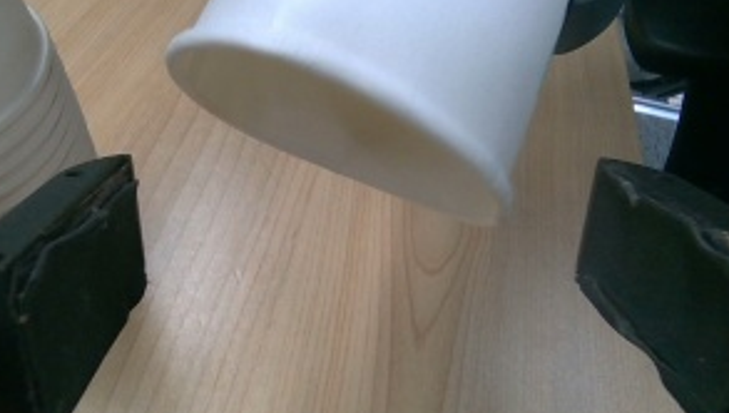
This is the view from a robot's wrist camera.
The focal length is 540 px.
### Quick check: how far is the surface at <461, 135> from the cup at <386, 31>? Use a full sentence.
The Euclidean distance from the surface at <461, 135> to the cup at <386, 31> measures 17 mm.

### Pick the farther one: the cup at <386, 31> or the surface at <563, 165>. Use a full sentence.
In terms of distance to the camera, between the cup at <386, 31> and the surface at <563, 165> the larger belongs to the surface at <563, 165>.

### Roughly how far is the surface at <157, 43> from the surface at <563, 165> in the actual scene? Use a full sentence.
distance from the surface at <157, 43> to the surface at <563, 165> is roughly 221 mm

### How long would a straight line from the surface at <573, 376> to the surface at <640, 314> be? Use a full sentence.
The vector from the surface at <573, 376> to the surface at <640, 314> has a length of 141 mm.

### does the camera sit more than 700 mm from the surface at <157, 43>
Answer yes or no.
No.

